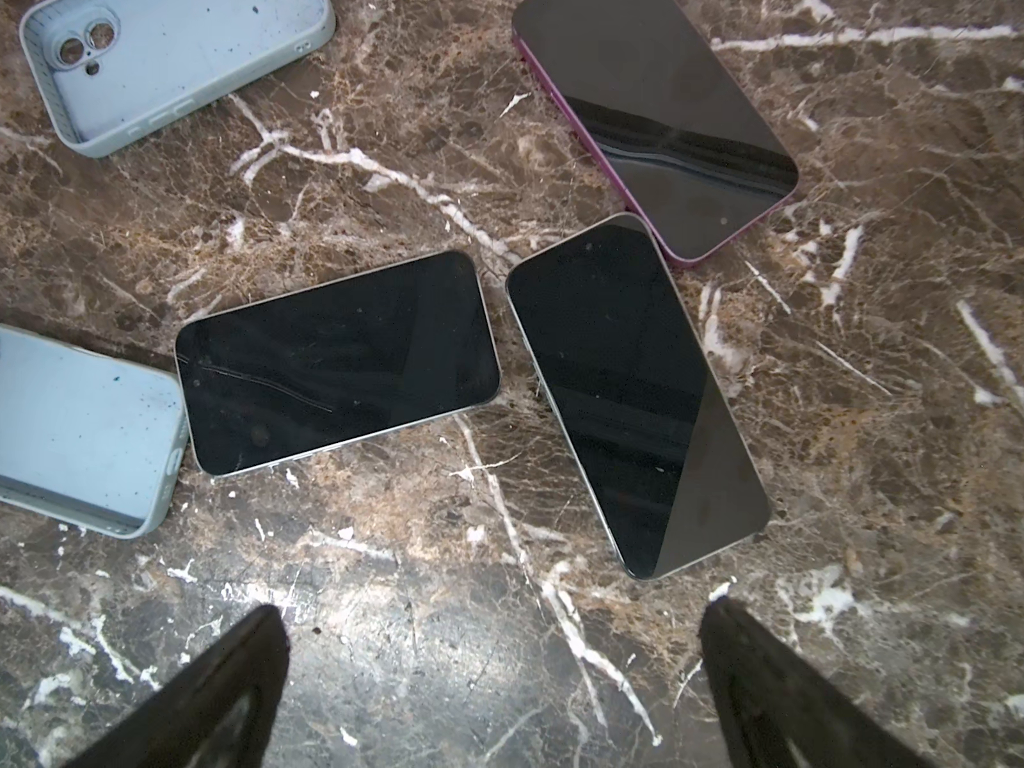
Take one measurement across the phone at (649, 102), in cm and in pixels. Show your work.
Actual size: about 7.2 cm
Edge pixels: (588, 148), (714, 55)
Apparent size = sqrt((714 - 588)^2 + (148 - 55)^2) = 157 px
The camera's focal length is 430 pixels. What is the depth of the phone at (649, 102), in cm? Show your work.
Depth = focal length * actual size / apparent size = 430 * 7.2 / 157 = 19.7 cm
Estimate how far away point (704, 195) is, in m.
0.195
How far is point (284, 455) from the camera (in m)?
0.199
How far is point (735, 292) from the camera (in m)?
0.201
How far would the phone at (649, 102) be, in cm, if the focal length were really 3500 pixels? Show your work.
Depth = focal length * actual size / apparent size = 3500 * 7.2 / 157 = 160.5 cm
